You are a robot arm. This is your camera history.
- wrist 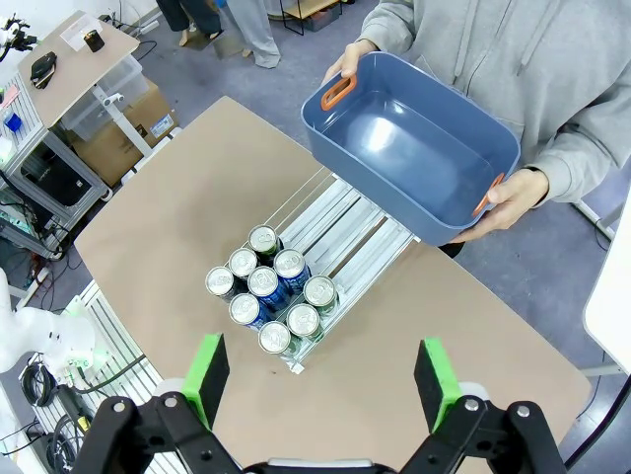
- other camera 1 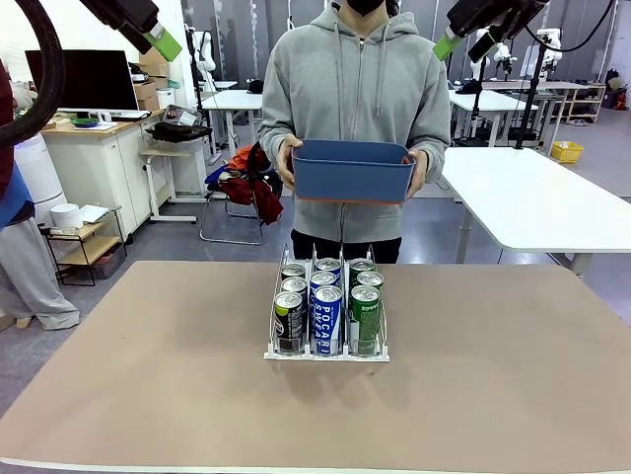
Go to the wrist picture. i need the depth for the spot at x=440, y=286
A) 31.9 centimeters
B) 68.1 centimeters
B) 68.1 centimeters
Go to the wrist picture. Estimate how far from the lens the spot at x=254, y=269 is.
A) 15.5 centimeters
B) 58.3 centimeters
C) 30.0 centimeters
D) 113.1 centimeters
B) 58.3 centimeters
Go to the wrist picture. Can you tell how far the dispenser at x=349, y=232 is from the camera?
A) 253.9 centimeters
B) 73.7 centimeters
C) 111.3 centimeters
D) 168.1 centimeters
B) 73.7 centimeters
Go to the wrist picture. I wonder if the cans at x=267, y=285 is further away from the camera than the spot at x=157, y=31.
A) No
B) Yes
A) No
